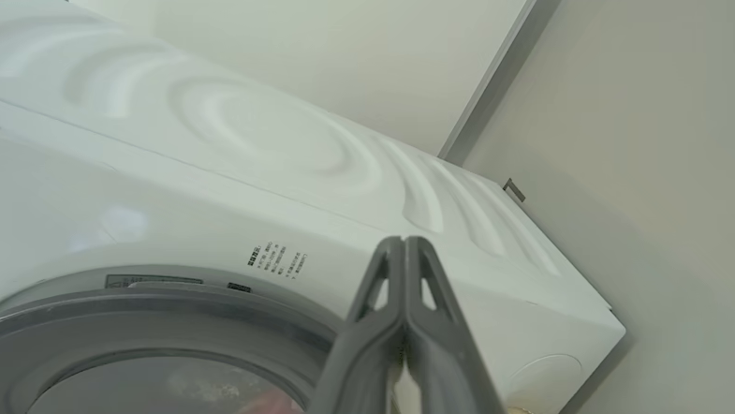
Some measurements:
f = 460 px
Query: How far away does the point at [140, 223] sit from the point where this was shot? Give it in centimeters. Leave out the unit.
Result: 35.7
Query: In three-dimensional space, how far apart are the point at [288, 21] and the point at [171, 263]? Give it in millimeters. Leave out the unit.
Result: 621
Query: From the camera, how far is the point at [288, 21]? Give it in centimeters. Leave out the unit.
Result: 86.5
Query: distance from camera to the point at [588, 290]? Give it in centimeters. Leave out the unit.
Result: 57.1
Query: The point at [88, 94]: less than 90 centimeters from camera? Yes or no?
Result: yes
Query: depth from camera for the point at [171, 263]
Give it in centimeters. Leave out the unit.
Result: 37.6
